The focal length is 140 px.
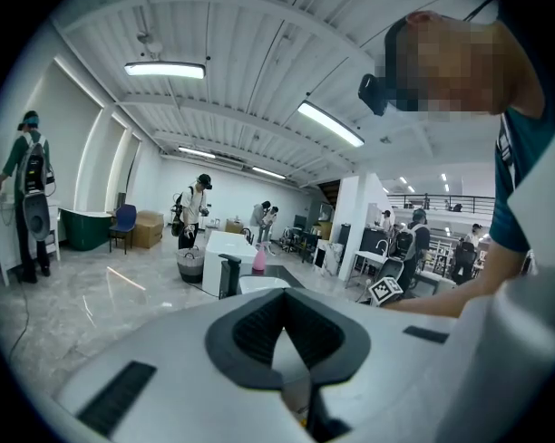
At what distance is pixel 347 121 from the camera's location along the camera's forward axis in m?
1.774

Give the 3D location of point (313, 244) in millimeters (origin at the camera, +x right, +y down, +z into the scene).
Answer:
(1029, 654, 3809)

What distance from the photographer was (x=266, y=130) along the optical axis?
228.8 centimetres

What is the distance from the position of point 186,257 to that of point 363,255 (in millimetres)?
2841

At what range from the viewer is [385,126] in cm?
153.2

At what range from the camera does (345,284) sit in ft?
8.641

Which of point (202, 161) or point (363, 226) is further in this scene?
point (202, 161)

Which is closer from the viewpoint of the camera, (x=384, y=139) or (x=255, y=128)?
(x=384, y=139)

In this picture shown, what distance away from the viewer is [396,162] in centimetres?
210.9

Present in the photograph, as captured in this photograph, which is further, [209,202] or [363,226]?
[209,202]

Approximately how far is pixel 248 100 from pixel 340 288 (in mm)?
3780

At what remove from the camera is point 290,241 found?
4.659 meters

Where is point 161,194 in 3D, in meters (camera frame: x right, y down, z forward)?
(-4.146, -0.982, 4.010)

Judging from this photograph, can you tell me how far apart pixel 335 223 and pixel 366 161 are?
1814 mm

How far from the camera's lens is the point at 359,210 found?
9.177 feet

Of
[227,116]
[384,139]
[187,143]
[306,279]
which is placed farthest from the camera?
[187,143]

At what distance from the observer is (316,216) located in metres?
4.648

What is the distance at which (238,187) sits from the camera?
478.8 cm

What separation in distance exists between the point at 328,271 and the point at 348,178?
268.4cm

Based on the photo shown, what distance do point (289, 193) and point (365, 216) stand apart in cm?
302.9

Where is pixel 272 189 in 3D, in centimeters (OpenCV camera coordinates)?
(-19.1, -120.7, 508.2)

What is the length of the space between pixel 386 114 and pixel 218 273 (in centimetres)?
316.5

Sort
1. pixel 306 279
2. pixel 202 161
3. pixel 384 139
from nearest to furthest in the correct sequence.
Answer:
pixel 384 139 → pixel 306 279 → pixel 202 161
